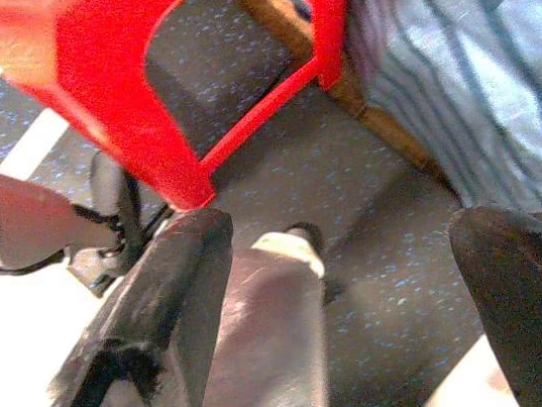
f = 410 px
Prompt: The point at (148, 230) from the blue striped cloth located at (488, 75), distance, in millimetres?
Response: about 477 millimetres

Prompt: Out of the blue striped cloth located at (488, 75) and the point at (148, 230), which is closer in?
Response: the blue striped cloth located at (488, 75)

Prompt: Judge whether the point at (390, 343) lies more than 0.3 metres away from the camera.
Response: yes

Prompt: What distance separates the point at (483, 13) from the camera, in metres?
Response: about 0.290 metres

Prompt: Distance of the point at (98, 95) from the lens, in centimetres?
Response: about 28.9 centimetres

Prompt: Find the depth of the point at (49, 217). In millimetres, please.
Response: about 399 millimetres

